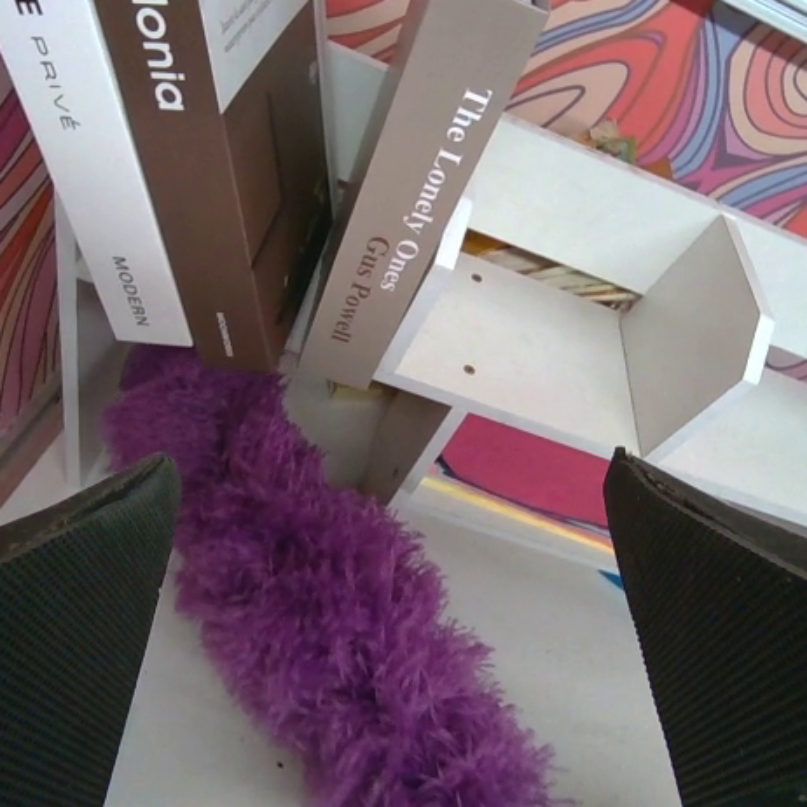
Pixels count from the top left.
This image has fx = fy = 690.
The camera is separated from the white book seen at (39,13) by 9.6 inches.
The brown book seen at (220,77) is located 7.3 inches from the end effector's fingertips.
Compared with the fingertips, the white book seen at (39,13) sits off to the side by 5.0 inches left.
